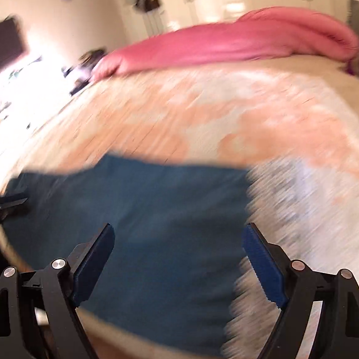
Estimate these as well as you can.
How far is the pants located at (153, 221) from me, looking through this camera?
Answer:
8 inches
Is it the case that the waistband located at (270, 197) is closer to the camera than the spot at pixel (233, 36)?
Answer:
yes
how far is the pants located at (153, 221) from the waistband located at (270, 197) in real life
Answer:
5 inches
Could you check if the spot at pixel (266, 200) is closer to the camera than 2.9 inches?
Answer:
no
Let me know how far beyond the spot at pixel (129, 333) the spot at pixel (162, 184) sits along the viewing direction.
Answer:
4 inches
The spot at pixel (109, 208) is how far from the camera?
Answer:
9 inches
From where this photo was taken, how far away is the spot at pixel (162, 181)?
Answer:
10 inches
